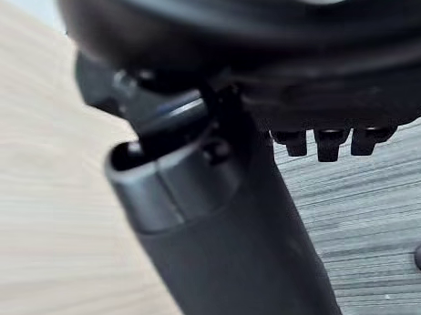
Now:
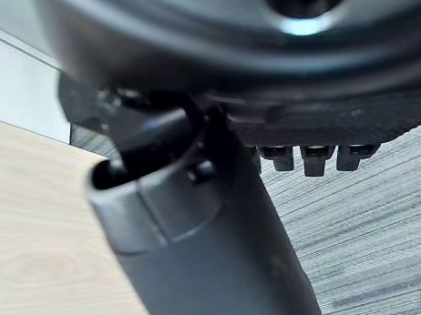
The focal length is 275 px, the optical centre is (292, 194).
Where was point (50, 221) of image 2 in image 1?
[39, 115]
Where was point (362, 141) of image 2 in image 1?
on the gripper
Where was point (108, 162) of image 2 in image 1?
on the gripper
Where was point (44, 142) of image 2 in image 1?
[38, 25]
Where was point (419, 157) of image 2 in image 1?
out of view
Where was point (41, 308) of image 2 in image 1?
[25, 204]
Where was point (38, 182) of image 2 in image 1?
[29, 69]
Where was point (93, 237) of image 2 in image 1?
[85, 142]
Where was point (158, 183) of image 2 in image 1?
moved
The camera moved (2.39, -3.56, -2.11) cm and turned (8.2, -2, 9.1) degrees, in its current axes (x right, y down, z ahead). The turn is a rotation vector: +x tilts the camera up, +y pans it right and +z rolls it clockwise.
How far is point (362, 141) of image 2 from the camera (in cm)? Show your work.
Same point in image 1: it moves with the camera, so can't triangulate
Estimated depth: about 7.7 cm
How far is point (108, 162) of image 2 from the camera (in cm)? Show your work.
Same point in image 1: it moves with the camera, so can't triangulate
Estimated depth: about 5.7 cm
